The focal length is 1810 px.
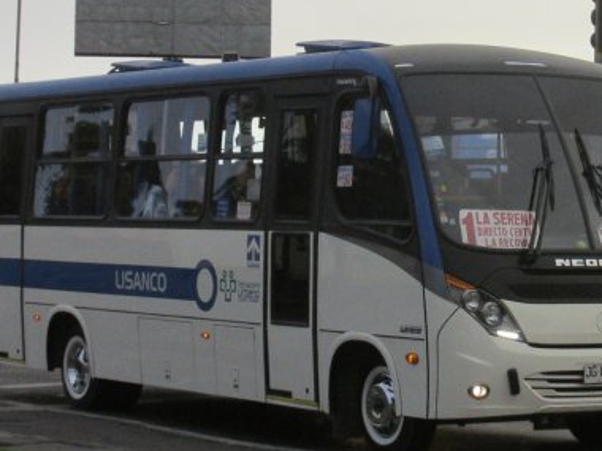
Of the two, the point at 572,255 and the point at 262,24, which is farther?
the point at 262,24

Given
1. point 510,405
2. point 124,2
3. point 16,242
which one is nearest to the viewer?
point 510,405

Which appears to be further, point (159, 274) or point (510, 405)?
point (159, 274)

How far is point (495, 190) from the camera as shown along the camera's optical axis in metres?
12.8

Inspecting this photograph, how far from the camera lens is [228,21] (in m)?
53.9

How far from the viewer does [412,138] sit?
1290 cm

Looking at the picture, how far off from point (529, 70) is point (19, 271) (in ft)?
21.7

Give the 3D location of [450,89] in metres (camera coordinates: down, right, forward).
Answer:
(-1.00, 1.09, 13.20)

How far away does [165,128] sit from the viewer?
52.8ft

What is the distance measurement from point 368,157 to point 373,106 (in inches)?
14.8

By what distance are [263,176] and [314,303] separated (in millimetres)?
1318

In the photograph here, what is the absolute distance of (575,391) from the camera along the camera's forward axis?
41.5 feet

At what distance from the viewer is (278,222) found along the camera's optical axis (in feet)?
47.1

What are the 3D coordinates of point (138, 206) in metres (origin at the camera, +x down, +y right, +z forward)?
(-0.17, -1.46, 16.33)

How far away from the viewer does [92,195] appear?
17022 mm

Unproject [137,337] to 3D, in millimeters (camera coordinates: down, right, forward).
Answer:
(1004, -1462, 16241)

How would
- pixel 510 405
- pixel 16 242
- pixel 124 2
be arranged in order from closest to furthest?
pixel 510 405, pixel 16 242, pixel 124 2

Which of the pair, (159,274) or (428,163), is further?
(159,274)

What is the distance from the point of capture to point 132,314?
1632cm

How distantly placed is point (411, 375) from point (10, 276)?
6673mm

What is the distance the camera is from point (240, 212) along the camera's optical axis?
14.9 m

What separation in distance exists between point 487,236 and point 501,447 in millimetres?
2267

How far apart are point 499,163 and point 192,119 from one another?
12.1 feet
